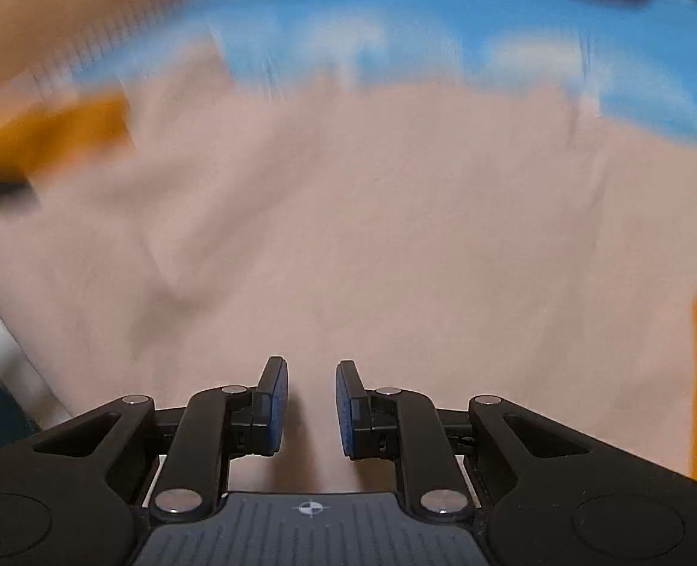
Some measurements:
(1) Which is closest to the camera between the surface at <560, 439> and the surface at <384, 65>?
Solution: Going with the surface at <560, 439>.
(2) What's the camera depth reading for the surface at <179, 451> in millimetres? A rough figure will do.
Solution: Roughly 69 millimetres from the viewpoint.
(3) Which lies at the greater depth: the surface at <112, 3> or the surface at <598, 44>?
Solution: The more distant is the surface at <112, 3>.
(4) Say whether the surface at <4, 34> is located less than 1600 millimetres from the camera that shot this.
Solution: yes
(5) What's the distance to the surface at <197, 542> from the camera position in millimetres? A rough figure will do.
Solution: 48 millimetres from the camera.
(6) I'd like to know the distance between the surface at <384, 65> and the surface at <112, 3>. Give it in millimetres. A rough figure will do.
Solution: Roughly 926 millimetres in a straight line.
